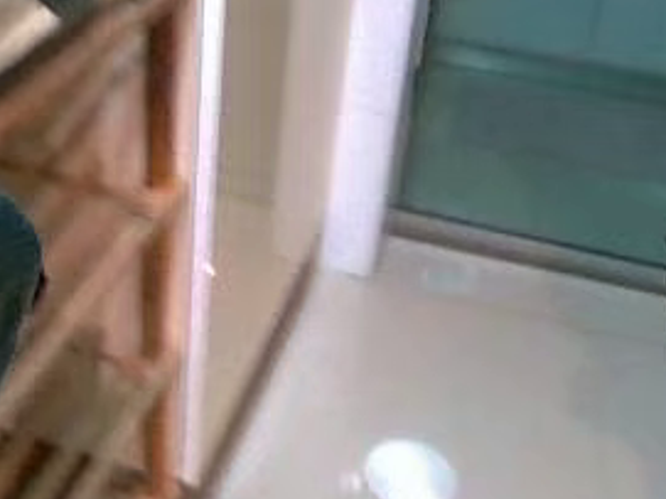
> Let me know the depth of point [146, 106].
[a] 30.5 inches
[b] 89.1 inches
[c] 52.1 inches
a
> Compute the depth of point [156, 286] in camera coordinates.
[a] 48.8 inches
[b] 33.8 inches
b
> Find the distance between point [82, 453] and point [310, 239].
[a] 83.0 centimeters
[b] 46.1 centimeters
b
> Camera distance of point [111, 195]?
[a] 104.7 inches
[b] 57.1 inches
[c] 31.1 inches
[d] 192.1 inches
c
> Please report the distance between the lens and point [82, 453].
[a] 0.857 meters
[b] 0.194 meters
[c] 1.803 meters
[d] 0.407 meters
a
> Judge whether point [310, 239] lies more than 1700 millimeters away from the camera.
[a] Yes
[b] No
b
